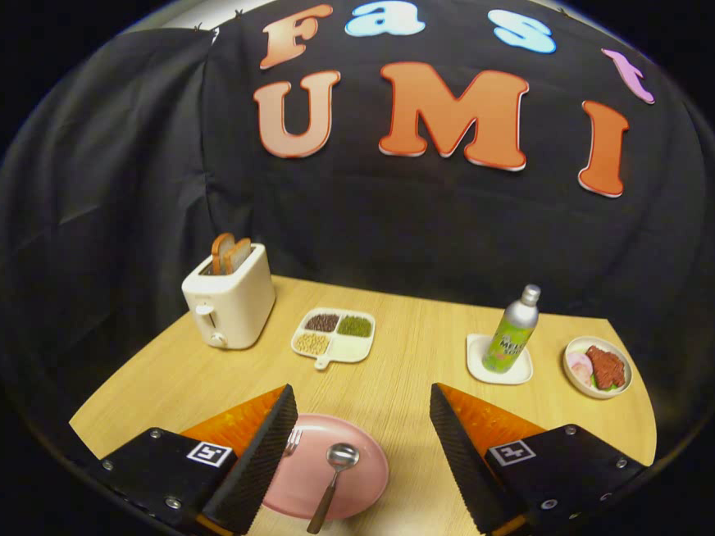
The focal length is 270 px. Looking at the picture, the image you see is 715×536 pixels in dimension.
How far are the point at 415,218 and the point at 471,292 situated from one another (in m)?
0.292

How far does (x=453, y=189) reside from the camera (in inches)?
23.54

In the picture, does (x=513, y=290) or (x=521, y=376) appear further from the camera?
(x=513, y=290)

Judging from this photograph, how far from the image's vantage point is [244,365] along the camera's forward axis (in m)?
0.456

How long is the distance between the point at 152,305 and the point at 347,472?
94.5 cm

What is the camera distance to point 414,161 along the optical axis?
0.594 meters

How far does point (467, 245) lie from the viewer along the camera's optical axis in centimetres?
65.9

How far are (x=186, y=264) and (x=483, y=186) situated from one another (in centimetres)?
99.1

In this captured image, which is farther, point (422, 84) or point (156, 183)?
point (156, 183)

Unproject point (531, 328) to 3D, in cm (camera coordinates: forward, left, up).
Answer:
(35.0, -27.4, -10.6)

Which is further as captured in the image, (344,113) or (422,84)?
(344,113)

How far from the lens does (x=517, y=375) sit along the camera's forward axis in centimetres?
40.0

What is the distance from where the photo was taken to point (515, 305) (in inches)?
14.72

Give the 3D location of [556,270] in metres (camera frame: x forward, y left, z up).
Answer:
(0.596, -0.547, -0.002)

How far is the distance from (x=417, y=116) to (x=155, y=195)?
2.765 ft

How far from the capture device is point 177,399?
0.347 meters

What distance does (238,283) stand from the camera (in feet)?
1.472

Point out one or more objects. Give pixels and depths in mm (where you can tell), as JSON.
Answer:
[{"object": "pink plate", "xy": [359, 474], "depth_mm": 248}, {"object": "fork", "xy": [292, 441]}, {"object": "cream toaster", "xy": [229, 300], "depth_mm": 433}, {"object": "green bottle", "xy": [512, 333], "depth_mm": 368}]
